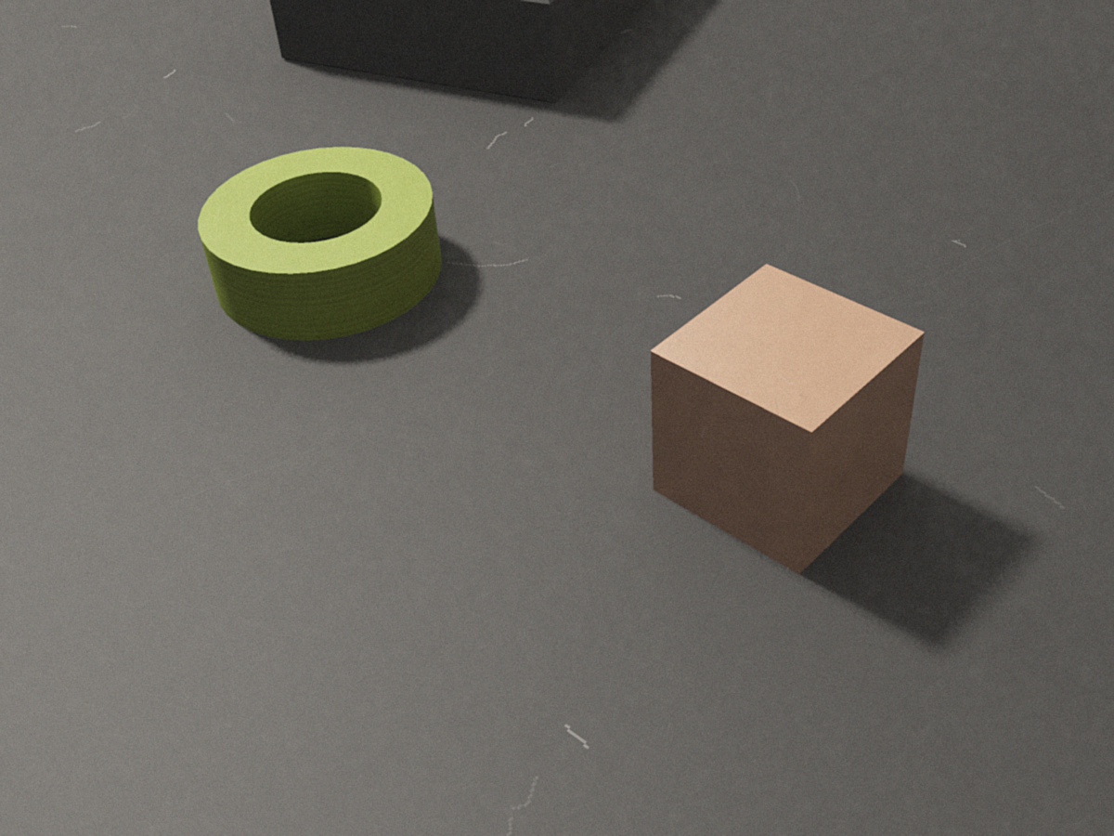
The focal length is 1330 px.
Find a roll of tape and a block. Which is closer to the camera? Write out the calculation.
Roll of tape: pixel (329, 271), depth ≈ 29.8 cm
Block: pixel (783, 413), depth ≈ 22.7 cm
Compare the depths: 22.7 < 29.8
Closer: block
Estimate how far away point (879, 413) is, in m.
0.242
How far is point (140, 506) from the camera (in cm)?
27.1
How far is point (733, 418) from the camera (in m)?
0.236
